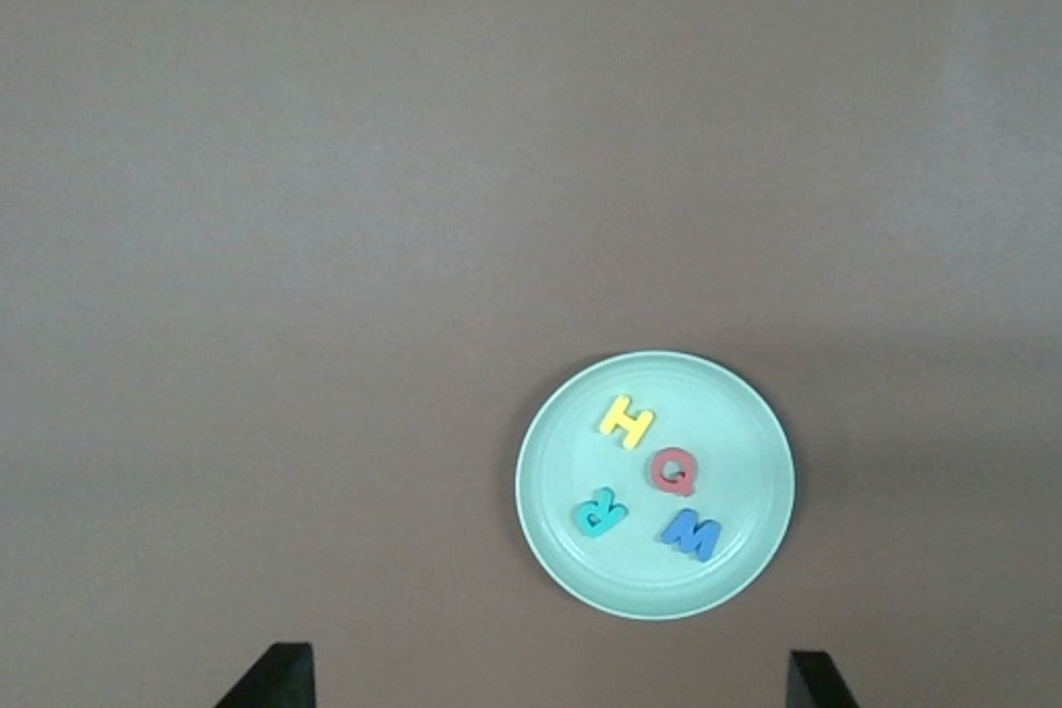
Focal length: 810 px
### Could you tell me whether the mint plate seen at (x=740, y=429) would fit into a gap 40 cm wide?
Yes.

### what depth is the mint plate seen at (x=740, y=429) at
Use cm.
About 58.7 cm from the camera.

